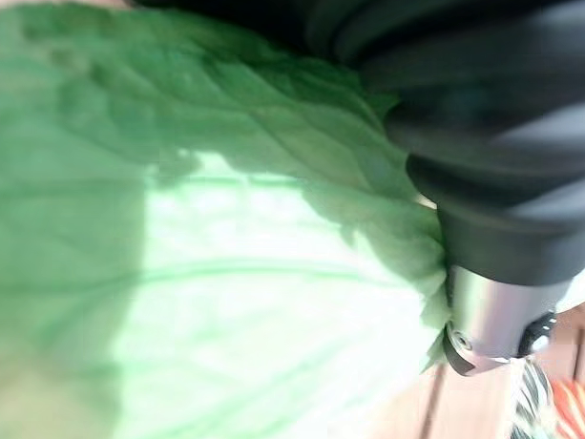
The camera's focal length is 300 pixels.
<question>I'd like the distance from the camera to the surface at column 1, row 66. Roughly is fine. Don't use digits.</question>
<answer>Seven centimetres.</answer>
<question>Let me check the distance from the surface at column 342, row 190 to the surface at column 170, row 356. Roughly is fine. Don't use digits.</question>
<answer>Six centimetres.</answer>
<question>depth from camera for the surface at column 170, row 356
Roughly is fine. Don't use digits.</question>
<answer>Six centimetres.</answer>
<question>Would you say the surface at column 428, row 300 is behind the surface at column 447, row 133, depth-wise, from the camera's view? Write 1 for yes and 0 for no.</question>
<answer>1</answer>
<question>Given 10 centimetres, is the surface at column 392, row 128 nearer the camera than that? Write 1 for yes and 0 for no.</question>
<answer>1</answer>
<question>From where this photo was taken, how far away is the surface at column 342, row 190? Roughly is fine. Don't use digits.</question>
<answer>Eight centimetres.</answer>
